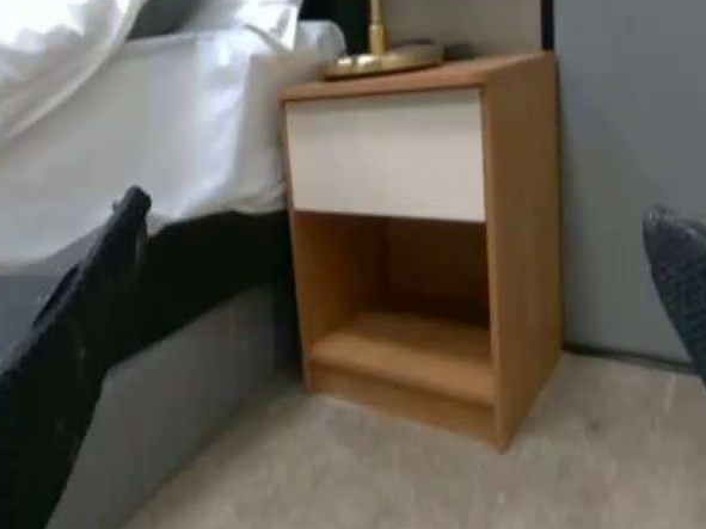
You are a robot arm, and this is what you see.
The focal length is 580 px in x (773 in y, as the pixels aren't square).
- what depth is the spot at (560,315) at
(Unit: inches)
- Approx. 41.6 inches.
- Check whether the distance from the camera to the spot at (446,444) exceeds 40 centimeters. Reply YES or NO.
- YES.
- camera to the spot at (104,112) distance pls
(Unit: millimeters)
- Approx. 730 millimeters.
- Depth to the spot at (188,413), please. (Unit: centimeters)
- Approx. 92.3 centimeters.
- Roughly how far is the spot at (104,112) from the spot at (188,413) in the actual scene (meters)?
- Approx. 0.378 meters.
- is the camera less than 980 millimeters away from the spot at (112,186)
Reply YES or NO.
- YES.
